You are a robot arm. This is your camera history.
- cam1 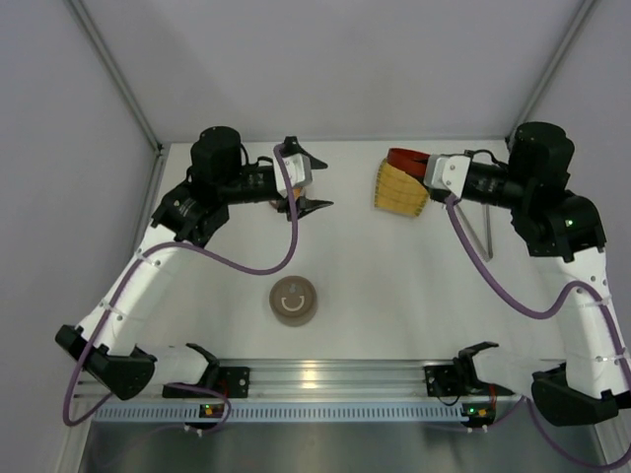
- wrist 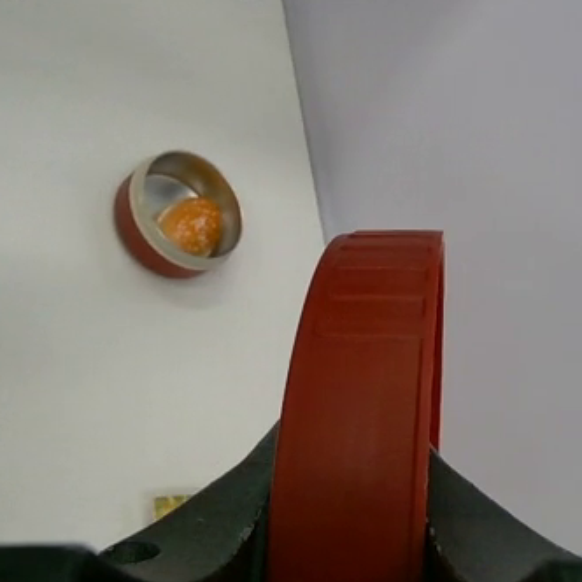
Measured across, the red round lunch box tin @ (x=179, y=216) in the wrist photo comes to 11.0 cm.
